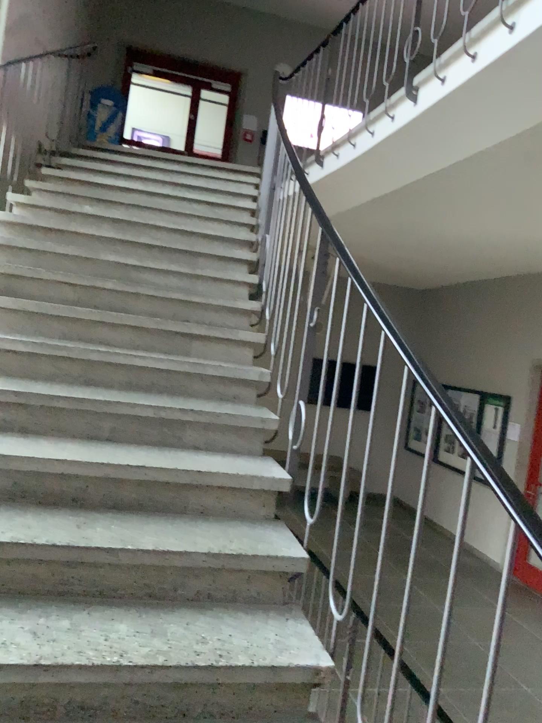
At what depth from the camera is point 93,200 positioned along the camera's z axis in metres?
4.22

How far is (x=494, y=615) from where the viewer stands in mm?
1065

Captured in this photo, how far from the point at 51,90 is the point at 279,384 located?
3.22 meters

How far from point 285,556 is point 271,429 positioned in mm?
675

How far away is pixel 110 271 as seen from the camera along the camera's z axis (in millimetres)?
3361

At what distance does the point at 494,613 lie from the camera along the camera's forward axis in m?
1.07

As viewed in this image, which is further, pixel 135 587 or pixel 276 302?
pixel 276 302

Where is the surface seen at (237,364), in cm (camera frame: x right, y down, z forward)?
(-15, 5, 281)

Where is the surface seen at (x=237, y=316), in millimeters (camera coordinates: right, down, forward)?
(-172, -195, 3156)

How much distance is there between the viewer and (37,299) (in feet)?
9.73

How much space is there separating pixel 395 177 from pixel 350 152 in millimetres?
377

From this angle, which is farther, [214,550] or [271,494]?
[271,494]

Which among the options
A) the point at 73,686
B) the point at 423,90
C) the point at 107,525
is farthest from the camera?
the point at 423,90

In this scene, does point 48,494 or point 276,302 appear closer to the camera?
point 48,494

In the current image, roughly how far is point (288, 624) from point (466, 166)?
2946 mm

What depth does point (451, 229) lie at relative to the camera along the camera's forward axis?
4.93m

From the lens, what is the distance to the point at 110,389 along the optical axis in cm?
246

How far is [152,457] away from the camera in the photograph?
2076 millimetres

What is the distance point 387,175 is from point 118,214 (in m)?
1.85

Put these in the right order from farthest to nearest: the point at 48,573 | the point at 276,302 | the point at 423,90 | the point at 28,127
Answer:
1. the point at 28,127
2. the point at 423,90
3. the point at 276,302
4. the point at 48,573

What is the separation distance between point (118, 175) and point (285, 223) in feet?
6.95

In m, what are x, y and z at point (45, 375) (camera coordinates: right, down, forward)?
(-0.91, 0.09, 2.43)

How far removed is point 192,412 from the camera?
2414 millimetres
